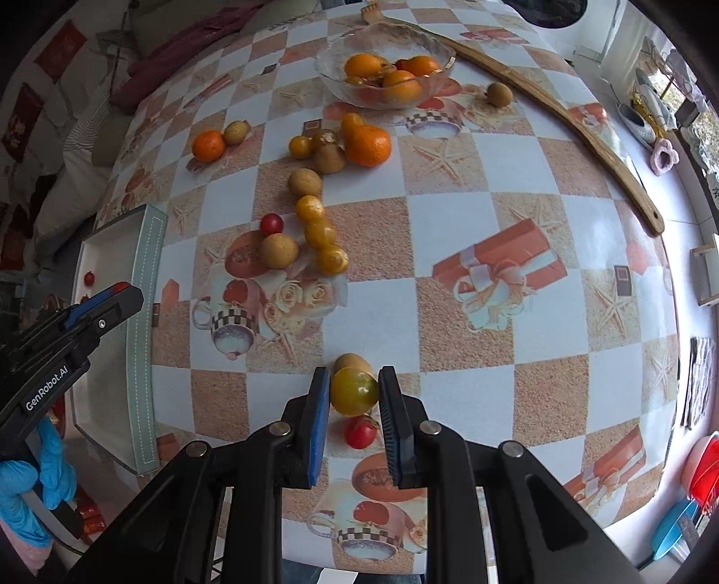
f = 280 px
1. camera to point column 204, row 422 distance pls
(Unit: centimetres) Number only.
20.9
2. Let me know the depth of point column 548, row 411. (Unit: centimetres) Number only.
15.0
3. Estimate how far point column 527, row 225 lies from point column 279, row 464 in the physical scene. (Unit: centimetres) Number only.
21.1
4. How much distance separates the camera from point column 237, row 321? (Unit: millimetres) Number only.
213
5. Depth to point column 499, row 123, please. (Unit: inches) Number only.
7.3
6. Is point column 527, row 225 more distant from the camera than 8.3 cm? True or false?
True.
